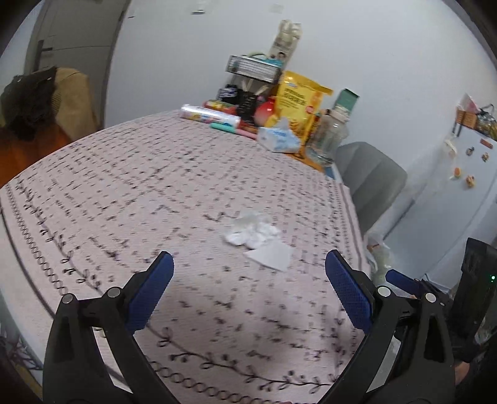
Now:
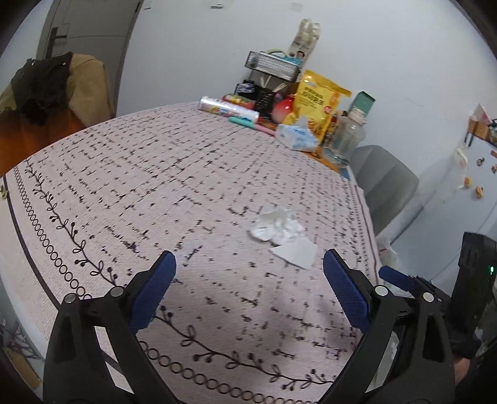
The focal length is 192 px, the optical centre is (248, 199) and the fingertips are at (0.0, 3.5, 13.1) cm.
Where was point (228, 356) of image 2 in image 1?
[203, 357]
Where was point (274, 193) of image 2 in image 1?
[252, 197]
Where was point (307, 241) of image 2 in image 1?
[282, 244]
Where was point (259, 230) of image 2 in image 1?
[233, 235]
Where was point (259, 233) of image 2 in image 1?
[233, 238]
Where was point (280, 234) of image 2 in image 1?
[253, 238]
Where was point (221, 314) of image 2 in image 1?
[195, 317]
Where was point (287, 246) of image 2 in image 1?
[262, 249]
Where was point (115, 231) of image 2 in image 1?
[98, 241]
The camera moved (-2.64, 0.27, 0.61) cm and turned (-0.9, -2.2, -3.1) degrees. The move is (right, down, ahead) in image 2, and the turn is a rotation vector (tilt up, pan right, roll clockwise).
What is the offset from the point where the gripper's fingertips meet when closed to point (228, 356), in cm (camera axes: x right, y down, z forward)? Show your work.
Same point in image 1: (203, 357)
Lens distortion: too large to triangulate
Estimated depth ≈ 12.4 cm
Right of the camera ≈ -1.7 cm
Down from the camera ≈ 13.7 cm
From the fingertips = (right, down, depth) - fingertips = (-1.7, 13.7, 12.4) - (0.0, 3.5, 13.1) = (-1.7, 10.2, -0.7) cm
Between the fingers? no
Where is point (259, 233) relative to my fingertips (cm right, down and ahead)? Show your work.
Same point in image 1: (233, 238)
Lens distortion: small
With the camera's turn undone = (233, 238) rotated by (0.9, 2.2, 3.1) degrees = (238, 234)
Parallax in x = 238 - 259 = -21 px
Pixels from centre = 238 - 248 = -10 px
Depth = (focal length · move right - pixels from centre · move ahead) / parallax = (192 · (-2.64) - (-10) · 0.61) / (-21) = (-506.88 - (-6.1)) / (-21) = -500.78 / (-21) = 23.8 cm
Right of the camera ≈ 1.4 cm
Down from the camera ≈ 4.4 cm
From the fingertips = (right, down, depth) - fingertips = (1.4, 4.4, 23.8) - (0.0, 3.5, 13.1) = (1.4, 0.9, 10.7) cm
Between the fingers? no
